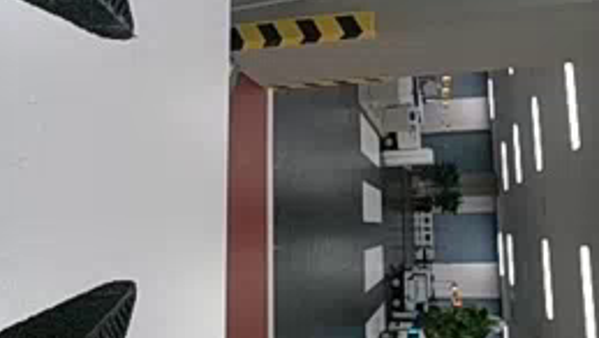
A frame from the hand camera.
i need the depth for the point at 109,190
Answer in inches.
Its depth is about 16.2 in.

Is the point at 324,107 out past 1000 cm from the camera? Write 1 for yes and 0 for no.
0

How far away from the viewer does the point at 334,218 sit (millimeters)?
That's 5003 mm.

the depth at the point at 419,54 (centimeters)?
I'd say 256.3 cm.

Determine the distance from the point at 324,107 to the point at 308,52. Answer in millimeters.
About 2373 mm, straight-line.

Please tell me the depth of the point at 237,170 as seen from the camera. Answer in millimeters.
I'd estimate 2780 mm.

